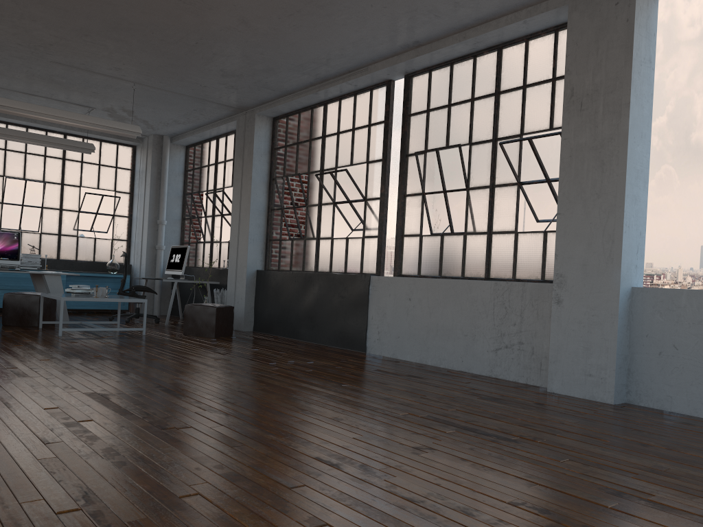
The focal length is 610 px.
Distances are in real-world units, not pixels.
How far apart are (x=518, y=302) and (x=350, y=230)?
3621cm

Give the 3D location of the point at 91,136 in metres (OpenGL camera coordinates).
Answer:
(-4.69, 2.60, -10.98)

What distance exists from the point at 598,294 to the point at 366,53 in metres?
3.60

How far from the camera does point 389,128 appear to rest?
704 centimetres

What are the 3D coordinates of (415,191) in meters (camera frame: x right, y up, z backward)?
(0.70, 0.98, -6.69)

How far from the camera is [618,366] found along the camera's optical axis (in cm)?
456

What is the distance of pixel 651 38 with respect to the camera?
15.5 feet

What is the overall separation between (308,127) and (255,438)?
6055 millimetres

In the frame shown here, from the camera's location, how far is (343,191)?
7498 millimetres

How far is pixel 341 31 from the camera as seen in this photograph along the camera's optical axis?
6.00 meters

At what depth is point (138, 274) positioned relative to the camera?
1122cm

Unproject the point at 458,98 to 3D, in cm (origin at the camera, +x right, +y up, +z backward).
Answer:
(111, 187, -626)

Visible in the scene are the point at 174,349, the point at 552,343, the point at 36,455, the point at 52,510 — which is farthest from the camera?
the point at 174,349

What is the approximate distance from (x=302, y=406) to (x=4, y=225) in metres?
8.81

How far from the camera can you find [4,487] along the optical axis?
7.13 feet

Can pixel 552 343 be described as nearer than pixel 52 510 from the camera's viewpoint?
No

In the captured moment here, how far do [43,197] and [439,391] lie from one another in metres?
8.74

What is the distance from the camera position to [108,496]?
2.15 meters

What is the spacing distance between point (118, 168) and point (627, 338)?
9.74m

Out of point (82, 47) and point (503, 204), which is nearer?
point (503, 204)

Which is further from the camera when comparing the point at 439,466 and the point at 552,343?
the point at 552,343

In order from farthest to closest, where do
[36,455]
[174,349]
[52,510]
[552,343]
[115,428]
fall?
[174,349], [552,343], [115,428], [36,455], [52,510]

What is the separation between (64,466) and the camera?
7.99ft
